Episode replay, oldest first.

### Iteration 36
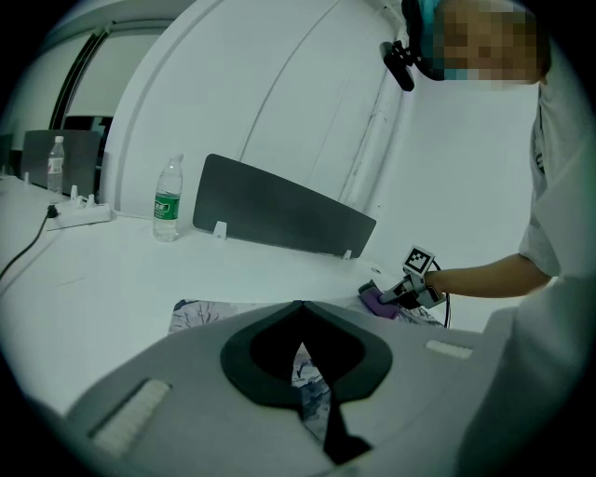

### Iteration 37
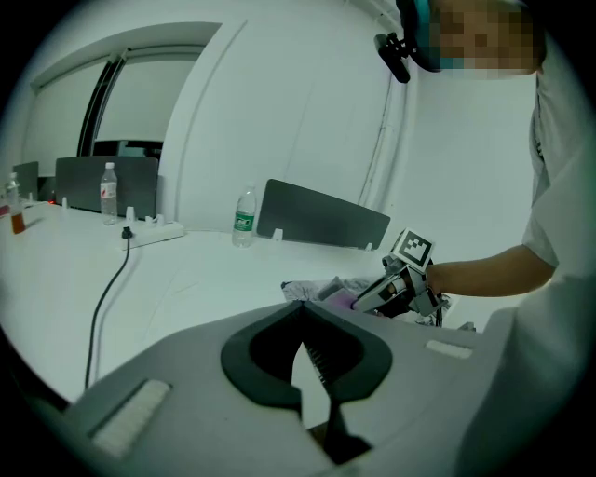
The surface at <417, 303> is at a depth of 192 mm.
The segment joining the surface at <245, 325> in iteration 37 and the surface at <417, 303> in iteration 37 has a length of 280 mm.
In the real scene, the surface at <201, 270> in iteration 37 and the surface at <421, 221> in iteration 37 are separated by 1204 mm, point to point.
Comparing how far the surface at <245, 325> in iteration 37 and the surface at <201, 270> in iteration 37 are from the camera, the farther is the surface at <201, 270> in iteration 37.
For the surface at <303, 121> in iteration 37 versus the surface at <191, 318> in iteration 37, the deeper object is the surface at <303, 121> in iteration 37.
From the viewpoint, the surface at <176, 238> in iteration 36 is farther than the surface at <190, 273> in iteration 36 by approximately 77 mm.
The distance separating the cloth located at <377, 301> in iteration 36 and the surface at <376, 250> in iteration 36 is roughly 590 mm.
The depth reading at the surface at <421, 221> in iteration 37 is 794 mm.
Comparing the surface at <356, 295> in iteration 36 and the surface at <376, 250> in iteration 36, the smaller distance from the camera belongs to the surface at <356, 295> in iteration 36.
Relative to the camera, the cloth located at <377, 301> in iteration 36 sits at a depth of 359 mm.
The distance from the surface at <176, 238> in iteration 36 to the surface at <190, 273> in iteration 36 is 159 mm.
